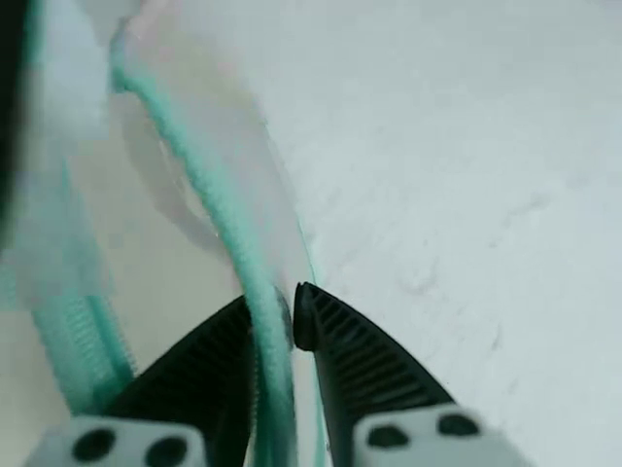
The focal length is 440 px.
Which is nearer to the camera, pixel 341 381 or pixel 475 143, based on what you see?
pixel 341 381

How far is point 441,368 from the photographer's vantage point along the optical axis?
307mm

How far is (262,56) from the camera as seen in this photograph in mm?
302

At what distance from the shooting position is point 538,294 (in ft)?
1.044

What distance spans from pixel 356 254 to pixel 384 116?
0.328 ft

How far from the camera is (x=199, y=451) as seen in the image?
0.173ft

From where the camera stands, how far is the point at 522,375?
314 mm

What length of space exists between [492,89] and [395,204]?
11.3 centimetres

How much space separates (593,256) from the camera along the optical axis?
325 mm

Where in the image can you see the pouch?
(243, 253)

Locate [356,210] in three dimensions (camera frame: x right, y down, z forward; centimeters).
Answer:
(3.5, -1.1, 30.6)

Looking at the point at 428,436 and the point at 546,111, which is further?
the point at 546,111

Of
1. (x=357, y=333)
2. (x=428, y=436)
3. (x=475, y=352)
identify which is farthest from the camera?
(x=475, y=352)

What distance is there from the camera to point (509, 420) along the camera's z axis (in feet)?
1.018

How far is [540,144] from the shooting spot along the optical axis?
326 millimetres

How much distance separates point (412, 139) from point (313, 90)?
0.078m

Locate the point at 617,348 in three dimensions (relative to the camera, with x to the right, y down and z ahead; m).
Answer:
(0.229, 0.090, 0.324)

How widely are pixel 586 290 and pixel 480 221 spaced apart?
0.094 metres
